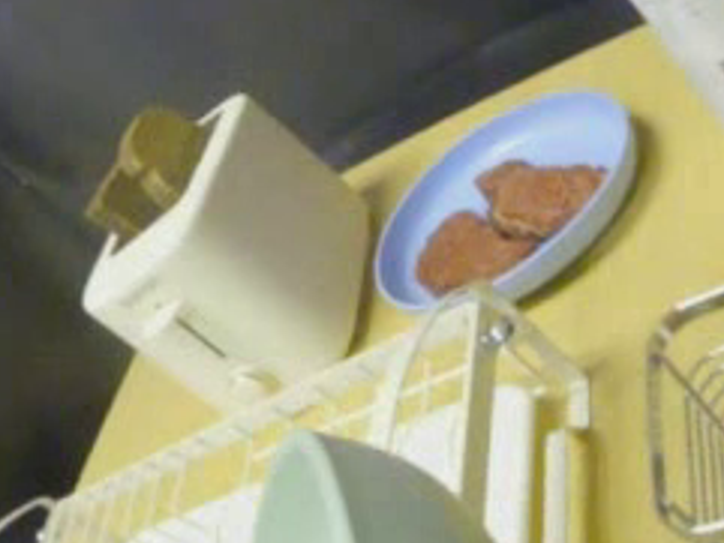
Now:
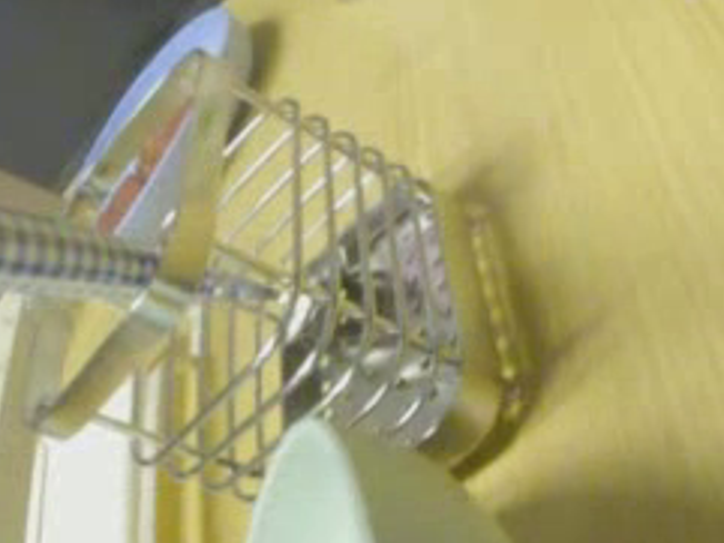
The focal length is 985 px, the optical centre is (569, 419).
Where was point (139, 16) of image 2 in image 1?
[445, 32]
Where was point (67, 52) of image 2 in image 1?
[367, 46]
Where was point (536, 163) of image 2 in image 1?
out of view
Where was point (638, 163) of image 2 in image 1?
out of view
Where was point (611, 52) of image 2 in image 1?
out of view
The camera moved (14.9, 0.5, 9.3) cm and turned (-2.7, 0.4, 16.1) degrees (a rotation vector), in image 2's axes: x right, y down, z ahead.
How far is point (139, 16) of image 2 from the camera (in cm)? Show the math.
In image 1: (445, 32)
Lens distortion: too large to triangulate
Depth ≈ 75.8 cm
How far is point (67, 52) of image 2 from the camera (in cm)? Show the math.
In image 1: (367, 46)
Lens distortion: too large to triangulate
Depth ≈ 76.8 cm
